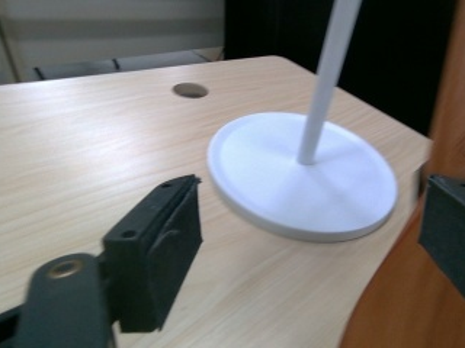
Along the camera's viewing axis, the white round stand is 32.5 cm out.
